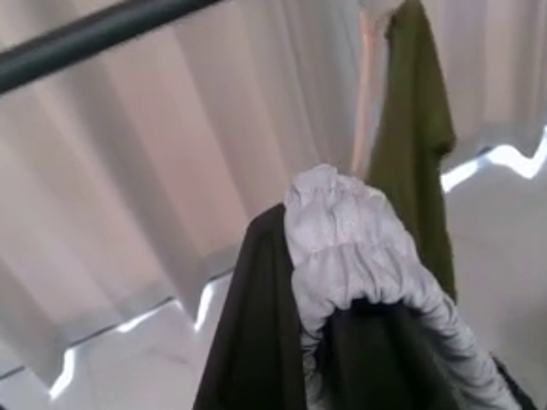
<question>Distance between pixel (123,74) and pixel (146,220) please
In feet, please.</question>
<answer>1.1 ft.</answer>
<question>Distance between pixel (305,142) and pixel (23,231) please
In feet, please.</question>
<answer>2.2 ft.</answer>
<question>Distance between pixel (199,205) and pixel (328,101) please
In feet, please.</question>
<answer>1.3 ft.</answer>
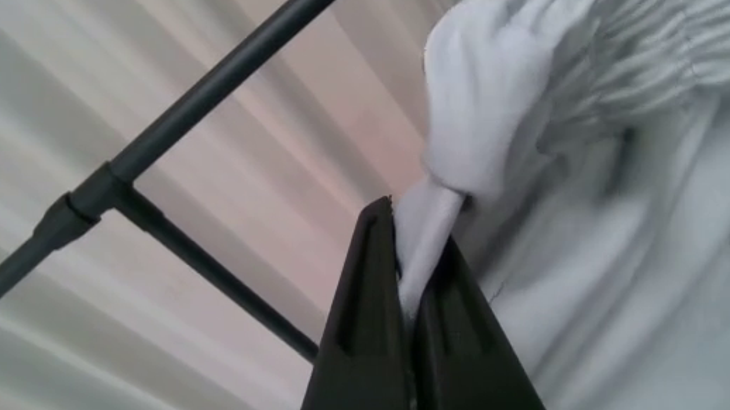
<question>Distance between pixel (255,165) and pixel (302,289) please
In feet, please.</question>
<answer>1.4 ft.</answer>
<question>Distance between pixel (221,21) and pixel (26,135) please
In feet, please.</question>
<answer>1.6 ft.</answer>
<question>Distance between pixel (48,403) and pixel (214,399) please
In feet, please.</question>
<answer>1.4 ft.</answer>
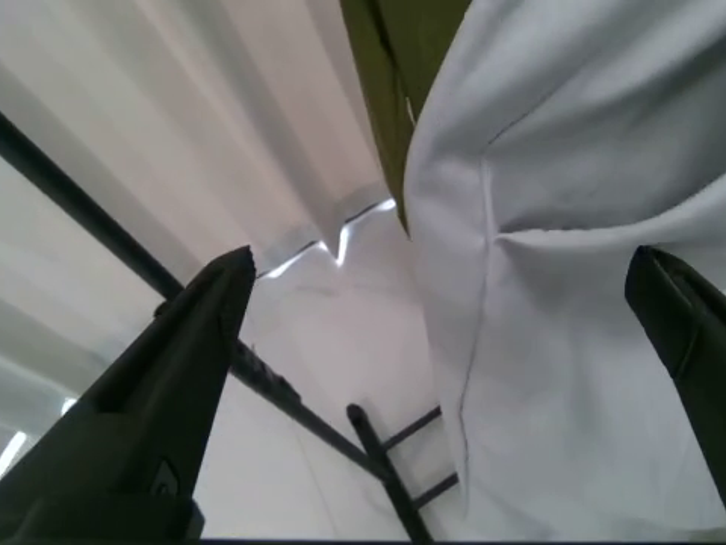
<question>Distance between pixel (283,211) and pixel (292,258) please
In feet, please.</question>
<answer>0.6 ft.</answer>
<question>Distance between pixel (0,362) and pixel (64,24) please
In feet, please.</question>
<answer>2.7 ft.</answer>
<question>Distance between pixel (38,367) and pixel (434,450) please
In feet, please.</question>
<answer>3.4 ft.</answer>
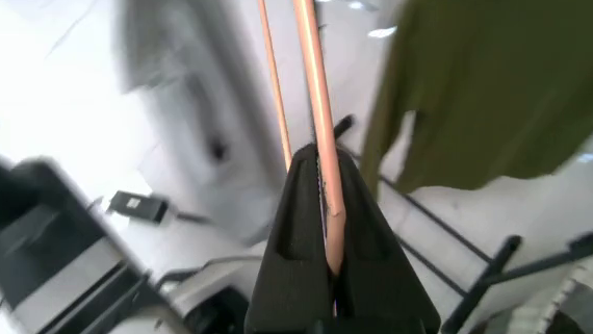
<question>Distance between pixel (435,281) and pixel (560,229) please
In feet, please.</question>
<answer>1.5 ft.</answer>
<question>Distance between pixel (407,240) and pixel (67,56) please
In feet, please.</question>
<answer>6.1 ft.</answer>
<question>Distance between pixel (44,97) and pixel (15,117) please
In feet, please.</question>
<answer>0.5 ft.</answer>
